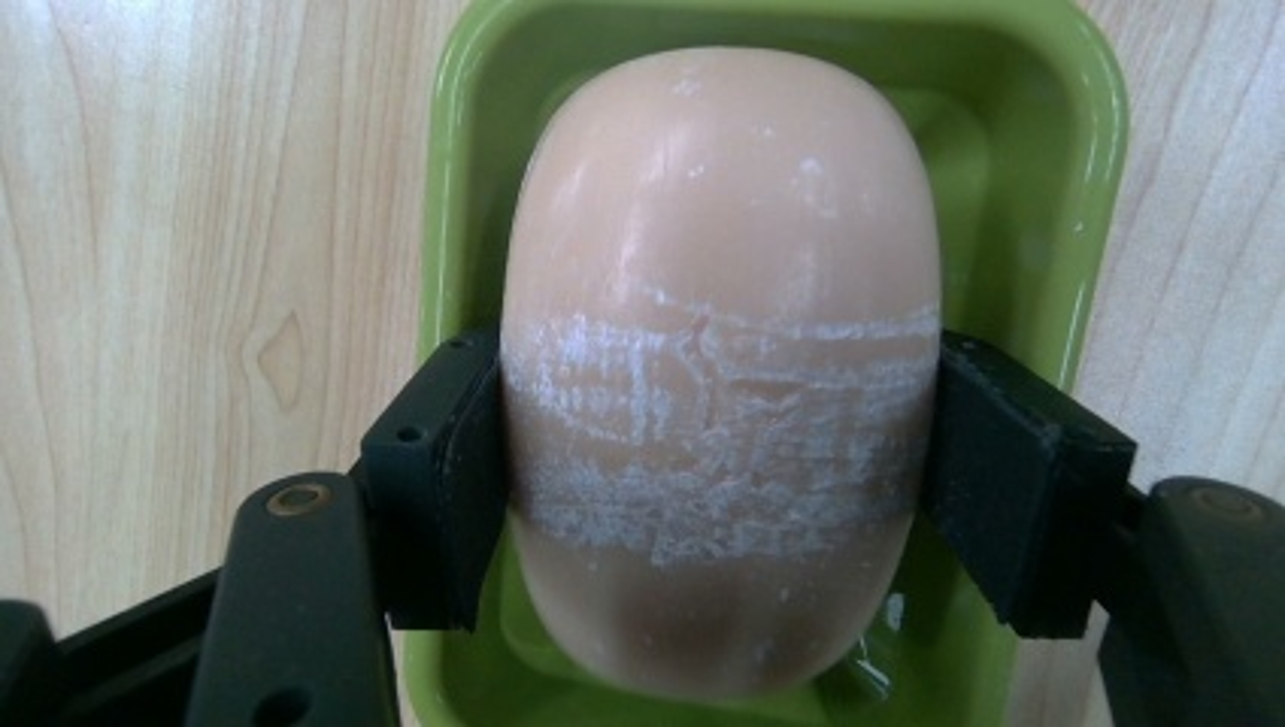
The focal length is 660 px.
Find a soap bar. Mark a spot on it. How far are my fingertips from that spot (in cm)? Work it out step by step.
Where the fingertips would meet: pixel (701, 375), depth: about 11.2 cm
Soap bar: pixel (719, 325), depth: about 6.3 cm
Forward = object depth - fingertip depth = 6.3 - 11.2 = -4.9 cm
Right of the fingertips: about -0.2 cm
Down from the fingertips: about -0.6 cm
Straight-line distance = sqrt(forward^2 + right^2 + down^2) = sqrt((-4.9)^2 + (-0.2)^2 + (-0.6)^2) = 4.9 cm
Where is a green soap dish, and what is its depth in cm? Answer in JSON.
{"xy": [992, 68], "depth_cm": 8.9}
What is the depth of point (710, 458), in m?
0.067
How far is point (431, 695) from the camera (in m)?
0.099
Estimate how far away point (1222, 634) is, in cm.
4.7
